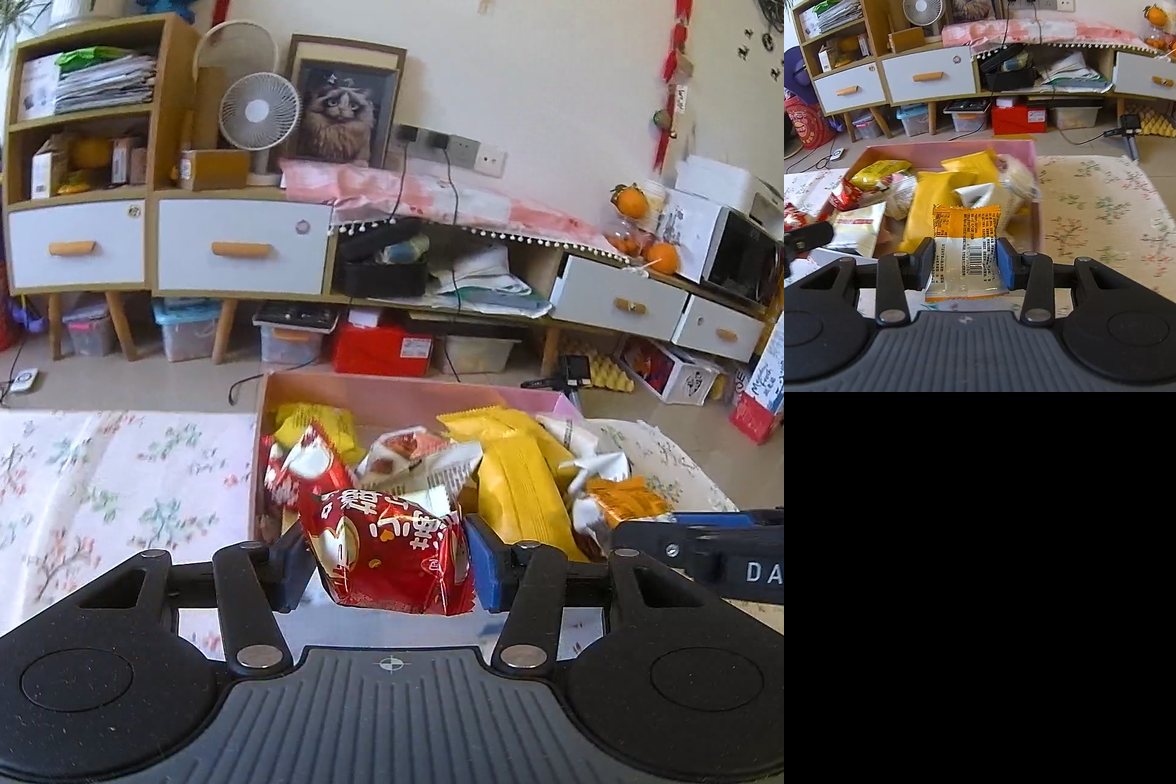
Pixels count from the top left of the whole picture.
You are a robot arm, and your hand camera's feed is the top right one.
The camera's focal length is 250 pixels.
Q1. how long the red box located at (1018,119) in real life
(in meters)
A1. About 0.232 meters, I think.

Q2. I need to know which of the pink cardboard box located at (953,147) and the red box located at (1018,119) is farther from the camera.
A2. The red box is the farther one.

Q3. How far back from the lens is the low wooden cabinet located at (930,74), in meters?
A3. Approximately 0.897 meters.

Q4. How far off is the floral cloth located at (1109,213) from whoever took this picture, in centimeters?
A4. 26.0 centimeters, roughly.

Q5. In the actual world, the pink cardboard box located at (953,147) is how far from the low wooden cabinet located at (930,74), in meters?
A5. I'd say 0.684 meters.

